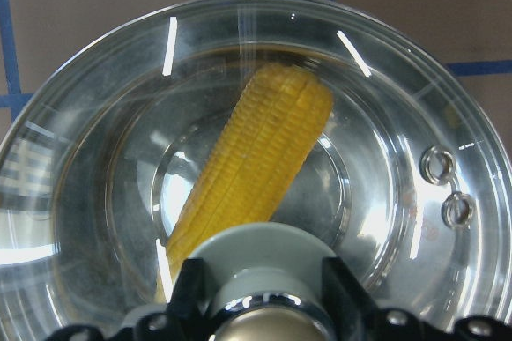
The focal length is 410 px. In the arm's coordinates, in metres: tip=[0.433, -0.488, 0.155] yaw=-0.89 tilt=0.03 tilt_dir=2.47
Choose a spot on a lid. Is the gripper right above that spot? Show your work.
Lid: pixel (401, 186)
Going straight down, the gripper lands at: (262, 279)
Gap right in the image ≈ 0.088 m
Gap up in the image ≈ 0.014 m
Image right, in the arm's axes = (cos(yaw), sin(yaw)) = (cos(-0.89), sin(-0.89)) = (0.629, -0.777)
Image up, in the arm's axes = (-sin(yaw), cos(yaw)) = (0.777, 0.629)
Move = gap right * image right + gap up * image up = 0.088 * (0.629, -0.777) + 0.014 * (0.777, 0.629) = (0.066, -0.060) m
New position = tip + move = (0.433, -0.488) + (0.066, -0.060) = (0.499, -0.548) m
Length of the move = sqrt(0.066^2 + (-0.060)^2) = 0.089 m
Lined up (within 0.02 m)? 0.089 >= 0.02, so no
